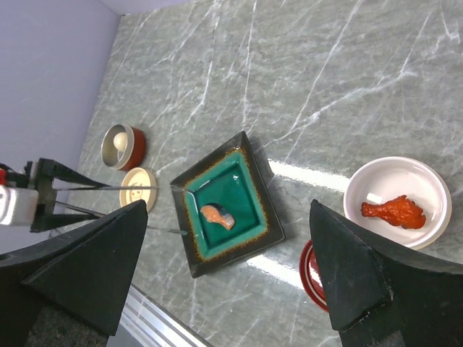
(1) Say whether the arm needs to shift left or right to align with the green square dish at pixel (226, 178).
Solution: Pretty sure it's left.
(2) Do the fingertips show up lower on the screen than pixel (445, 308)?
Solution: No.
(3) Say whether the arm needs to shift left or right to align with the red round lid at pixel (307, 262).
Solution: Pretty sure it's right.
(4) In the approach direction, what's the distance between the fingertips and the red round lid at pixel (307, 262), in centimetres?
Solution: Roughly 8.8cm ahead of the tips.
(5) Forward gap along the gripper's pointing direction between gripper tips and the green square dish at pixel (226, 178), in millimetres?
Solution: About 253mm, forward only.
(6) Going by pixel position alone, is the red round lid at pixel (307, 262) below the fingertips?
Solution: Yes.
